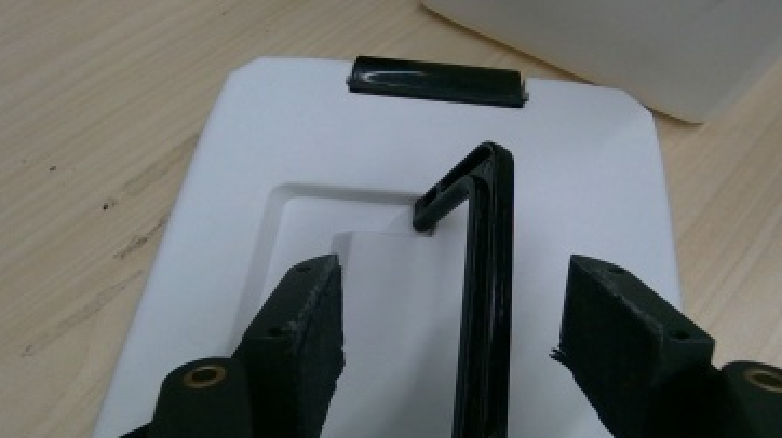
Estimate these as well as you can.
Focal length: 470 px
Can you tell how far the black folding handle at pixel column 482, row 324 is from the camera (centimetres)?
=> 10.5 cm or so.
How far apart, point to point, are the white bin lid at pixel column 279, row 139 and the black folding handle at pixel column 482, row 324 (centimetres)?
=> 11.5 cm or so.
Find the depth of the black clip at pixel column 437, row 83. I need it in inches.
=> The camera is 7.3 in from the black clip at pixel column 437, row 83.
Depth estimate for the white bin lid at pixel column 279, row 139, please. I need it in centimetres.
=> Maybe 17.7 cm.
